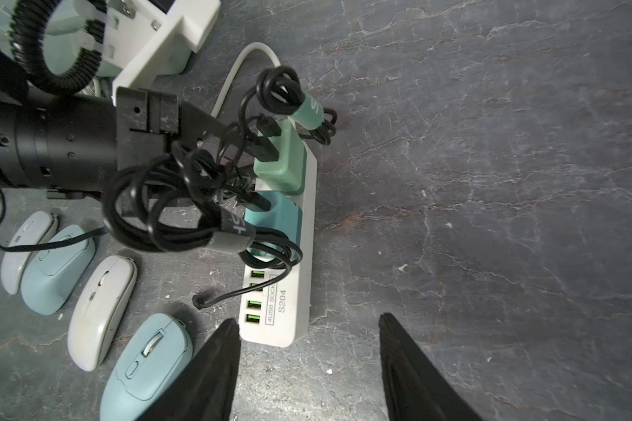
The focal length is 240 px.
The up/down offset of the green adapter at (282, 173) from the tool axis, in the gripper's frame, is 3.4 cm up.
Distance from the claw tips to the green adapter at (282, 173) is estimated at 9.5 cm.
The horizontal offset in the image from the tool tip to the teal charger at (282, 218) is 1.7 cm to the left.
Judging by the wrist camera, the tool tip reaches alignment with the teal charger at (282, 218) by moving up.
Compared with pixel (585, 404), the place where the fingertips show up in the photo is higher.
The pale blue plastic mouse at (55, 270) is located 35.3 cm from the end effector's fingertips.
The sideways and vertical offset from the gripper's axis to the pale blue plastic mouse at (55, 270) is 30.1 cm to the left and 10.3 cm down.
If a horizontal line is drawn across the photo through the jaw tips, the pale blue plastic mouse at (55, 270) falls above it.
